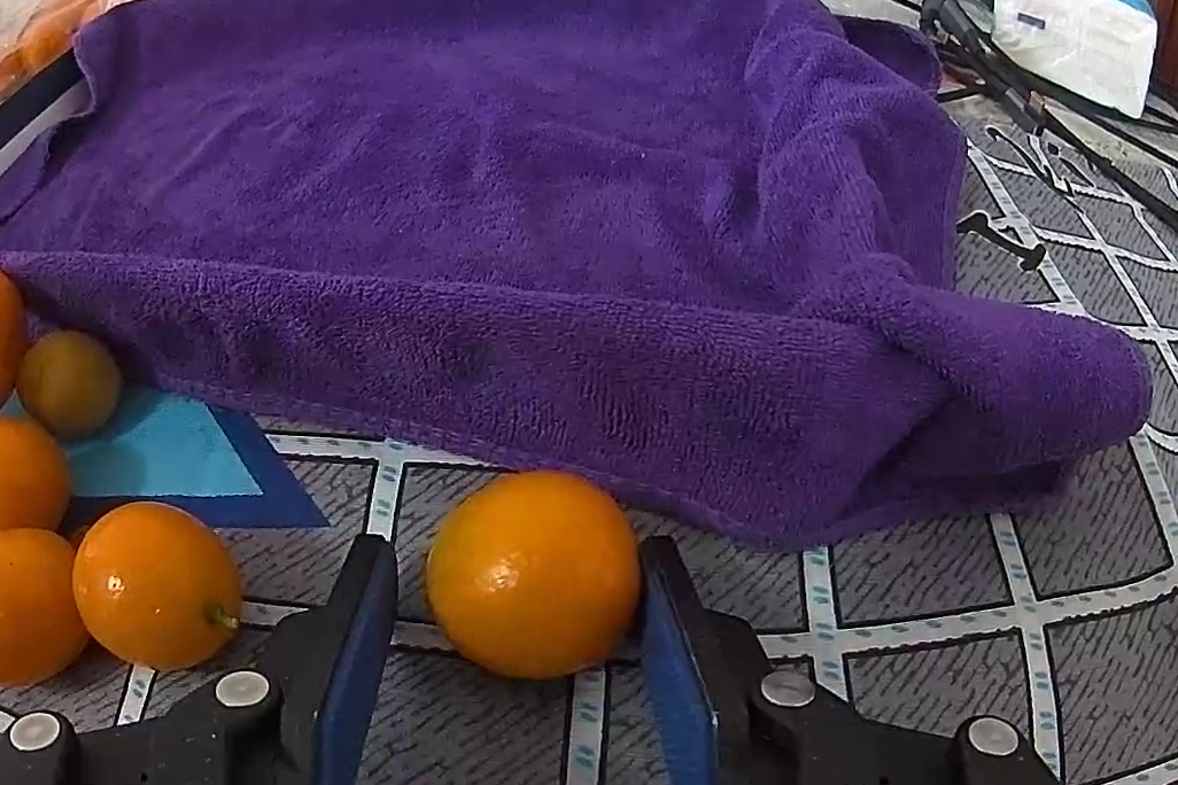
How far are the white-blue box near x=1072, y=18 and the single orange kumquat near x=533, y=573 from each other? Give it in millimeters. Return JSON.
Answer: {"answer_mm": 349}
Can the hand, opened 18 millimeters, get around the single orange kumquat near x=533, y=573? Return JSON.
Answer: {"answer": false}
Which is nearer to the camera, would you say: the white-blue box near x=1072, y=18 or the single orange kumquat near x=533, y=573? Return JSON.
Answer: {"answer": "single orange kumquat"}
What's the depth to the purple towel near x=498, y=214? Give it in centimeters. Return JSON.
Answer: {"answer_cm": 18.6}
